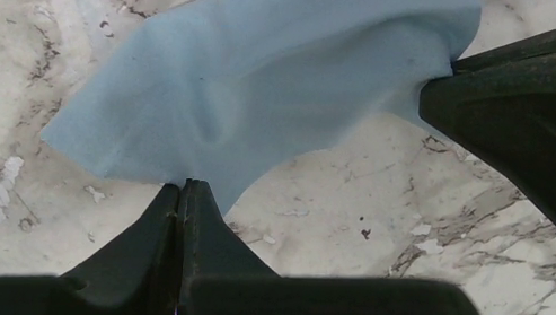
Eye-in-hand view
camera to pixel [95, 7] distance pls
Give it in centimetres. 15.3 centimetres.
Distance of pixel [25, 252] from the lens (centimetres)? 18.5 centimetres.
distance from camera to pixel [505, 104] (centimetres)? 11.3 centimetres.
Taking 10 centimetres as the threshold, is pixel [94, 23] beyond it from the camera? Yes.
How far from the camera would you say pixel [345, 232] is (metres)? 0.216 metres.
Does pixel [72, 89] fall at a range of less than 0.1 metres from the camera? No.
